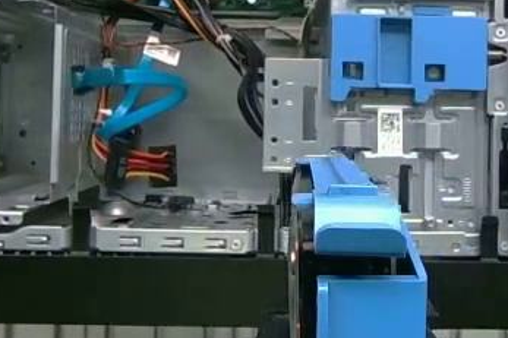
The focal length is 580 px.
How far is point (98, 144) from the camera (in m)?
0.371
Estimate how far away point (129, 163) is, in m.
0.298
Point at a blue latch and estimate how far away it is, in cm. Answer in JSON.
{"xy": [371, 315], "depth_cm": 10.9}
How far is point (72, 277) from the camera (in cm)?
29.0
